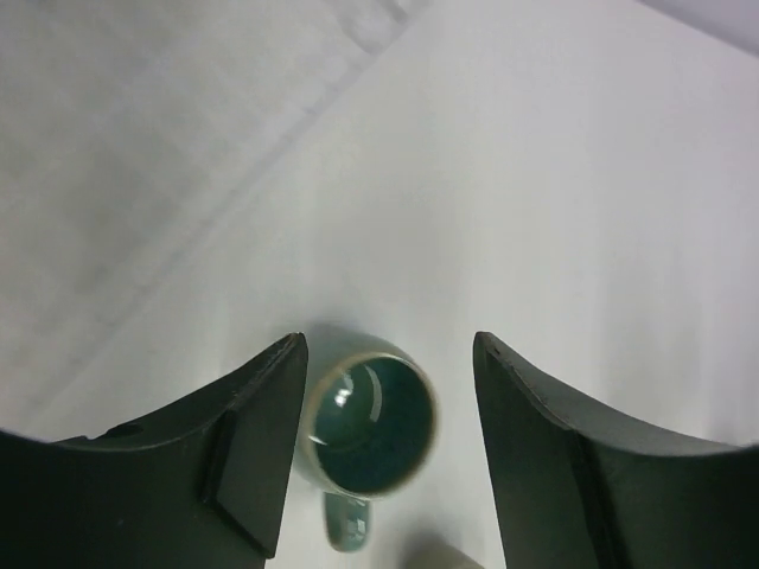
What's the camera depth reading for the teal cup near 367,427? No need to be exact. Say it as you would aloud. thirty-six centimetres
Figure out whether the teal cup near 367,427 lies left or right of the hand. left
